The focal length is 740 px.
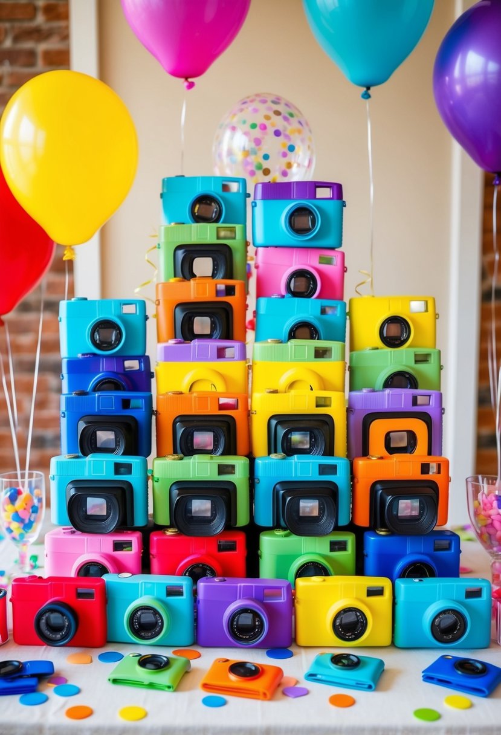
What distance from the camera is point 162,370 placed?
1435mm

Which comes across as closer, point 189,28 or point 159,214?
point 189,28

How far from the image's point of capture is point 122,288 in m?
2.50

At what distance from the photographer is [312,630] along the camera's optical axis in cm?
117

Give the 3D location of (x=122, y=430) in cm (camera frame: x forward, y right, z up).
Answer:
(136, -23, -12)

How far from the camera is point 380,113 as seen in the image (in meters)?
2.48

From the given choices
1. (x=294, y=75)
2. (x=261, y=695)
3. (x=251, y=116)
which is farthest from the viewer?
(x=294, y=75)

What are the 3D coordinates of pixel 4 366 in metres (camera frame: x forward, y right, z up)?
(2.52, -0.84, 0.00)

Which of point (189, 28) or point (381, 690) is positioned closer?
point (381, 690)

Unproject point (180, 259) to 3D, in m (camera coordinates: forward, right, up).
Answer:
(1.52, -0.14, 0.22)

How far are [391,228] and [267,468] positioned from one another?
1.46m

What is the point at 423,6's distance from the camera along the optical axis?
145 centimetres

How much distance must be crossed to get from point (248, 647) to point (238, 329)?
62 cm

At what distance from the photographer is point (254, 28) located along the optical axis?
2.44 metres

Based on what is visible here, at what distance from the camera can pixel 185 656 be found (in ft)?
3.72

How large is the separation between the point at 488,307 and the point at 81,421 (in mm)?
1673

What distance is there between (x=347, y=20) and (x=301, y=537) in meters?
0.97

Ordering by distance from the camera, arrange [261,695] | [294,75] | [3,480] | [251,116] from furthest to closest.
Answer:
[294,75]
[251,116]
[3,480]
[261,695]

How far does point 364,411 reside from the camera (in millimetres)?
1404

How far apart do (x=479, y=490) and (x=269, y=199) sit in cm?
71

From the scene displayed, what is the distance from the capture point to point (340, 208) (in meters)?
1.55

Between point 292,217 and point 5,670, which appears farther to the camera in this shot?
point 292,217

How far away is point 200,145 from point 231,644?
1.75 m
